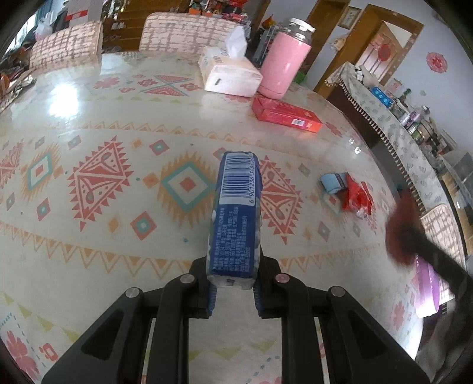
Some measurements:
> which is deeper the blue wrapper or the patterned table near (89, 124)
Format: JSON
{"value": "patterned table"}
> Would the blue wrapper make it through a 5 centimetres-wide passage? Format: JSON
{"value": true}
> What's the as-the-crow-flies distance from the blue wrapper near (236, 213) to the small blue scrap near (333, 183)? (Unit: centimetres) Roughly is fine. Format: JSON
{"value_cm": 19}
